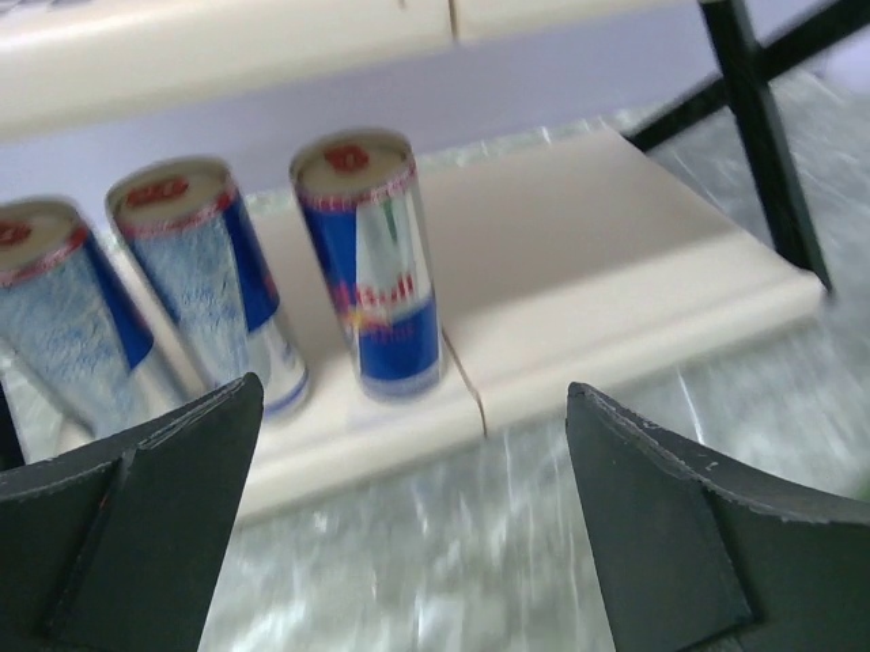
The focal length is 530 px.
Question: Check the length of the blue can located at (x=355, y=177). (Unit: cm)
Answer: Roughly 13.9cm.

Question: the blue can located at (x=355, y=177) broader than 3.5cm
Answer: Yes.

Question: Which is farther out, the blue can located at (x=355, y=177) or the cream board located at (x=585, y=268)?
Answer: The cream board.

